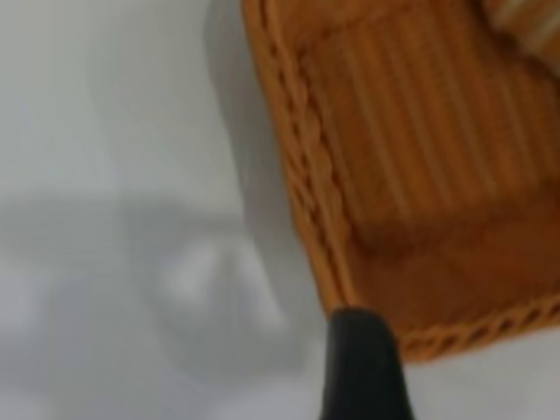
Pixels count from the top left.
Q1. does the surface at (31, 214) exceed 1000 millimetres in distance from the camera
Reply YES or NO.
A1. NO

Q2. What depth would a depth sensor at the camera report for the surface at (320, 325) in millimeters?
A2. 476 millimetres

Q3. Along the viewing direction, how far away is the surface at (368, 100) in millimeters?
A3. 474 millimetres

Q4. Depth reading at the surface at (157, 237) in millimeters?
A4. 464 millimetres

